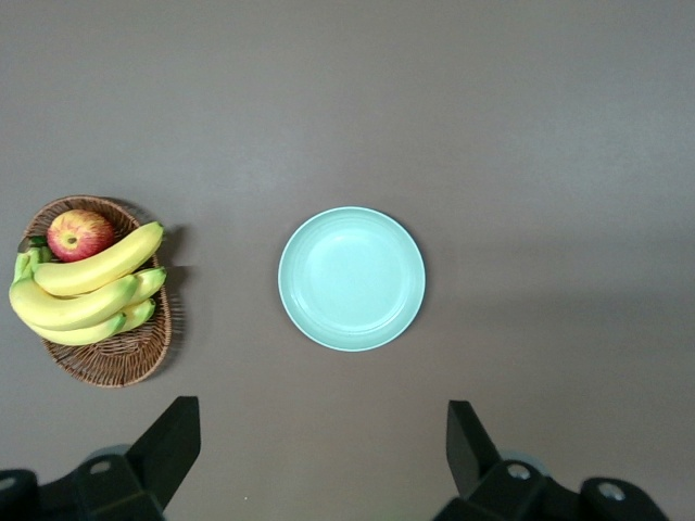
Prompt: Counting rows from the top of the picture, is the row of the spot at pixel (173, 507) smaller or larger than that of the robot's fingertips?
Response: larger

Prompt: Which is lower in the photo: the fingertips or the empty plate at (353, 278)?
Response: the fingertips

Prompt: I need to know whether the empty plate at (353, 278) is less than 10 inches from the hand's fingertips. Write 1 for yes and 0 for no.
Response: 0

